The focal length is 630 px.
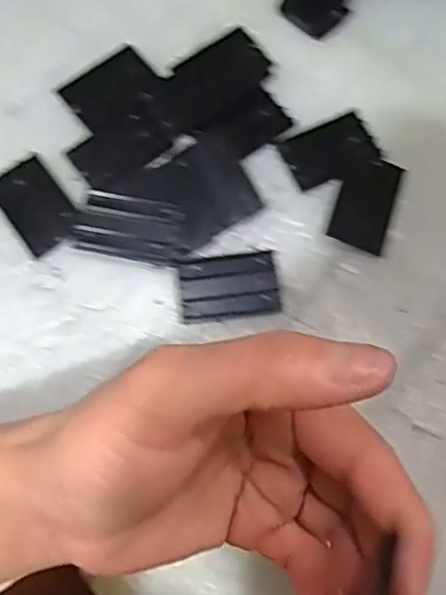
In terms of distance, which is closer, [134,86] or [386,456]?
[386,456]

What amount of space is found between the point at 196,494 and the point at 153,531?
17mm

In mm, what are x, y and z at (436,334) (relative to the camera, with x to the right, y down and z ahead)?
(113, 19, 339)

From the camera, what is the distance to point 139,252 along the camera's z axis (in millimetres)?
336

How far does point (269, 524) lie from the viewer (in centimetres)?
20.7

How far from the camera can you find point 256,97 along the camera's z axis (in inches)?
14.50

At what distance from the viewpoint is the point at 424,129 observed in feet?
1.22

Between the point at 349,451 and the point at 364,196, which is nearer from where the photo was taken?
the point at 349,451

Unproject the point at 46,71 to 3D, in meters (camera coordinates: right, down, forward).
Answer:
(-0.103, -0.132, 0.357)

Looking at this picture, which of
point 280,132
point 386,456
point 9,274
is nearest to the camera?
point 386,456

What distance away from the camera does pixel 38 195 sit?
0.34 metres

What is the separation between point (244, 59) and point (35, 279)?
18.1 centimetres

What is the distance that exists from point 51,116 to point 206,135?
0.09 metres

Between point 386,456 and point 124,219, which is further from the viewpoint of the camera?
point 124,219

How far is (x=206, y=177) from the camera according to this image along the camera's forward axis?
13.84 inches

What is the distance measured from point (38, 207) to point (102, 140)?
0.05 metres

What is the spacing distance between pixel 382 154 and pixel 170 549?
255mm

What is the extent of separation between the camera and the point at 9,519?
0.18m

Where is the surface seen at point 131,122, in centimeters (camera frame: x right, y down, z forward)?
(-5.2, -10.1, 35.4)

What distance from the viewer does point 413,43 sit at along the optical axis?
0.39 meters

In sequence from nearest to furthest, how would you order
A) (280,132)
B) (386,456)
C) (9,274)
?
1. (386,456)
2. (9,274)
3. (280,132)

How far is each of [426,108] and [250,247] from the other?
139 mm

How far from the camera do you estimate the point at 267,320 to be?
0.33 m
